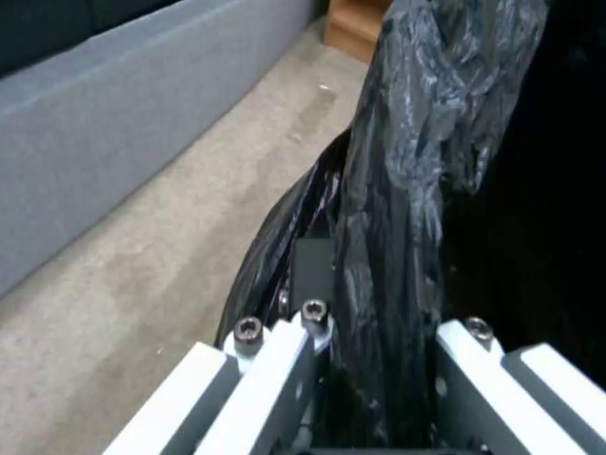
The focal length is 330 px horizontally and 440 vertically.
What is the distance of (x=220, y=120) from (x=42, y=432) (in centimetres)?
47.9

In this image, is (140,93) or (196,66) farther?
(196,66)

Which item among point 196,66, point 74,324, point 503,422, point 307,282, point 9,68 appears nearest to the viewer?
point 503,422

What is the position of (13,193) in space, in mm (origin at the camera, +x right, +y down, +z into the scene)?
(-321, -28, 366)

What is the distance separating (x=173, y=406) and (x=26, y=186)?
1.393 ft

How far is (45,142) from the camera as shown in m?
0.38

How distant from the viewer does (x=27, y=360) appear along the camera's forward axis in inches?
14.71

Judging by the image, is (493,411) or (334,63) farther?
(334,63)

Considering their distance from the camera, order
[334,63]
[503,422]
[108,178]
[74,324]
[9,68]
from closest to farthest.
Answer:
[503,422]
[9,68]
[74,324]
[108,178]
[334,63]

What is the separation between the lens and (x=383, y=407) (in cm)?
8.7

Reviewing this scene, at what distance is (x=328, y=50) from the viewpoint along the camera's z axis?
956 mm

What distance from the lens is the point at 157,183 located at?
1.821 ft

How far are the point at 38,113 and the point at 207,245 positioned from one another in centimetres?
23.4

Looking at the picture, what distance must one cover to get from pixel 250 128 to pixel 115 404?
0.45 meters

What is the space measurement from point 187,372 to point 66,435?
1.214 feet

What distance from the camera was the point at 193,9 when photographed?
535mm

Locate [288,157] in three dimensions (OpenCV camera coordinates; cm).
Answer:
(-2.9, -10.4, 65.9)

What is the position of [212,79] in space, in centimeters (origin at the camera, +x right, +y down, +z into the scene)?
(-16.7, -20.6, 61.6)

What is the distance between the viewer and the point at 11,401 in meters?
0.35

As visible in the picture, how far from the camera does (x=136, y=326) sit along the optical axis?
0.42m

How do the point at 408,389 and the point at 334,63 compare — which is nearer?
the point at 408,389

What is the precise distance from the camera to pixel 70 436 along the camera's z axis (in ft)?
1.12
